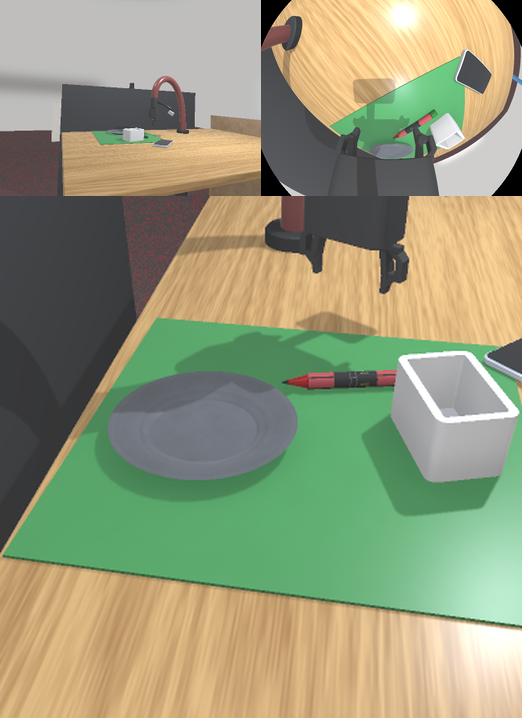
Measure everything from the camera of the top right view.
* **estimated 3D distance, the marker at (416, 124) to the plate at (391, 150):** 19 cm
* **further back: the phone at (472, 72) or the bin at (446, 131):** the bin
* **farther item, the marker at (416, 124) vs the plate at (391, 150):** the plate
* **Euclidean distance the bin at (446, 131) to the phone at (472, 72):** 15 cm
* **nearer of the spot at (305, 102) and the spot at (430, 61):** the spot at (430, 61)
